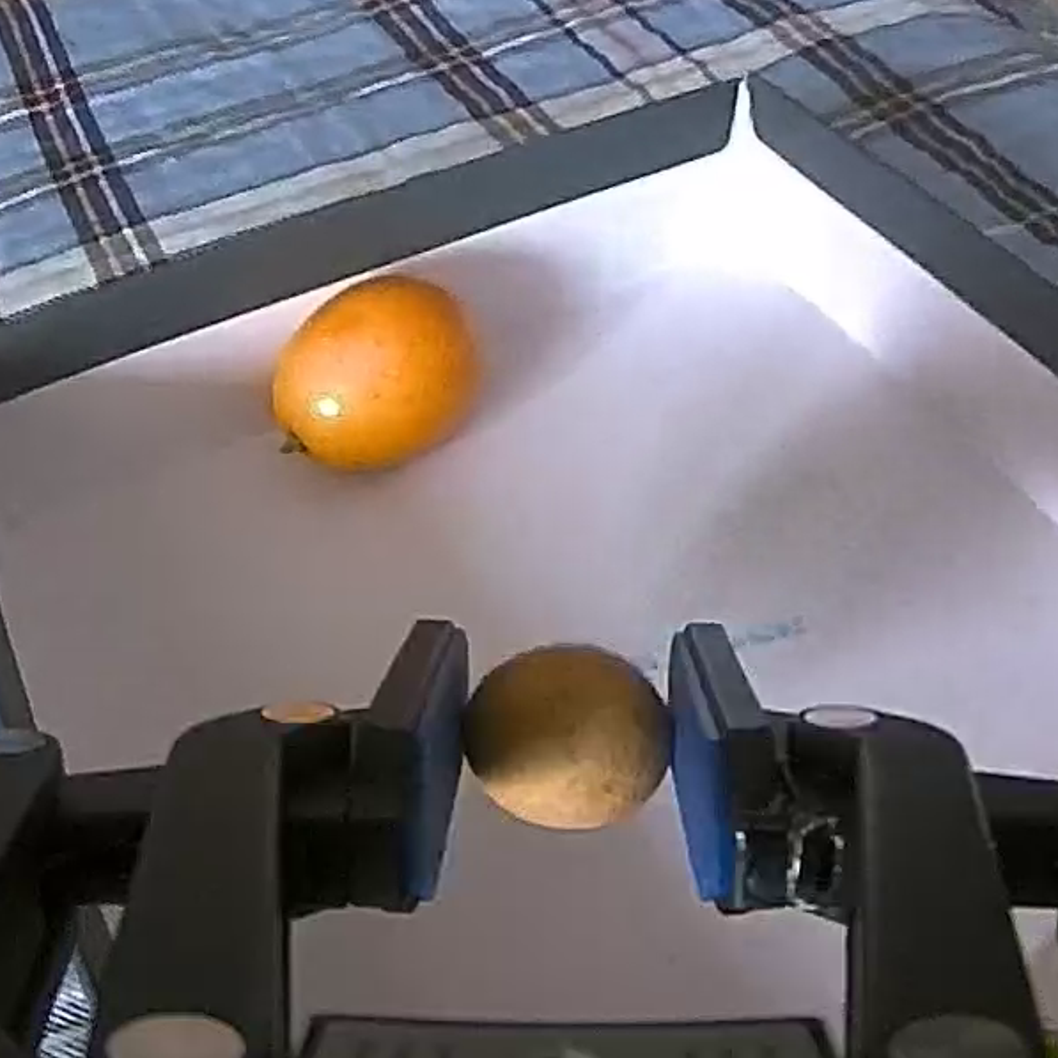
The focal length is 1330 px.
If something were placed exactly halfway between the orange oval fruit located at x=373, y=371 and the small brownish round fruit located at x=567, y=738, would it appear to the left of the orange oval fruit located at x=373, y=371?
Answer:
no
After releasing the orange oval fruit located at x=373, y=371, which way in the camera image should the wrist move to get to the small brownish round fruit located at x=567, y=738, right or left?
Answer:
right
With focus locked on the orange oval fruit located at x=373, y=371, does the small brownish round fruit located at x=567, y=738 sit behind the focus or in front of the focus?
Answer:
in front of the focus
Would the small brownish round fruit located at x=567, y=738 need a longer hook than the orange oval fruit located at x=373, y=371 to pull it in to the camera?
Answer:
no
